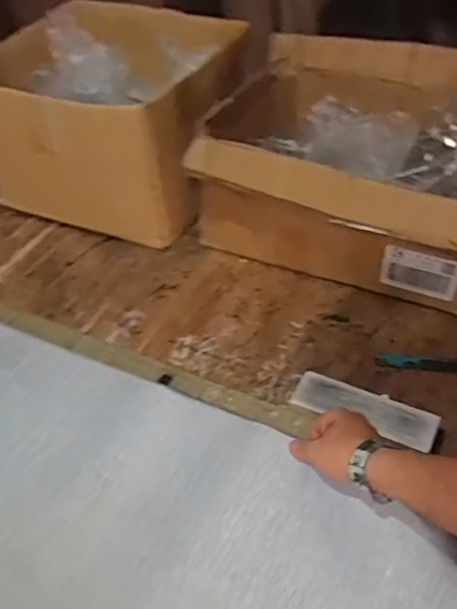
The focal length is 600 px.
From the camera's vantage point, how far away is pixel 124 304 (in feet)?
3.129

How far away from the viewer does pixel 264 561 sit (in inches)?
23.07

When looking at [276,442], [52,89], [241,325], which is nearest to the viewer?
[276,442]

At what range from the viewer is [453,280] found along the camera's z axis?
84.3cm

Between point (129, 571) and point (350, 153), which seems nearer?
point (129, 571)

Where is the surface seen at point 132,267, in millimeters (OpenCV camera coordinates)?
(-156, -57, 992)

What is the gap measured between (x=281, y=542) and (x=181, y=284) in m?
0.479

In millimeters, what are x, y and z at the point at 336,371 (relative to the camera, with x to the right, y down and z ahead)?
(151, 94, 824)

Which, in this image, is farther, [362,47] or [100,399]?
[362,47]

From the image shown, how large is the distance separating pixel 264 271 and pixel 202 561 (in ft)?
1.643

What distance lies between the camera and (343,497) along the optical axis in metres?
0.620

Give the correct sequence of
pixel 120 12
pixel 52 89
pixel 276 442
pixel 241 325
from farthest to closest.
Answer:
pixel 120 12, pixel 52 89, pixel 241 325, pixel 276 442

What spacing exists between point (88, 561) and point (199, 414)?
216 millimetres

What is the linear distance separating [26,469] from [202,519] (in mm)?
223

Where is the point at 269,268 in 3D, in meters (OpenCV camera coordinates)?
(0.066, -0.055, 0.975)

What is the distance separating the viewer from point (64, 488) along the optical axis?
670mm

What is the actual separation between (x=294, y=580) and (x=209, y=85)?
74.7 cm

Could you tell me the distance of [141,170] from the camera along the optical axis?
95.7 cm

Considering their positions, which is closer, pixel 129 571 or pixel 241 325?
pixel 129 571

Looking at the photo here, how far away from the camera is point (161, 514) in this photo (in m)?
0.638

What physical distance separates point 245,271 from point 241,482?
0.405 metres

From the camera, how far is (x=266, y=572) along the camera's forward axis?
0.578 meters

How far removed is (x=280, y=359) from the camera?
838mm
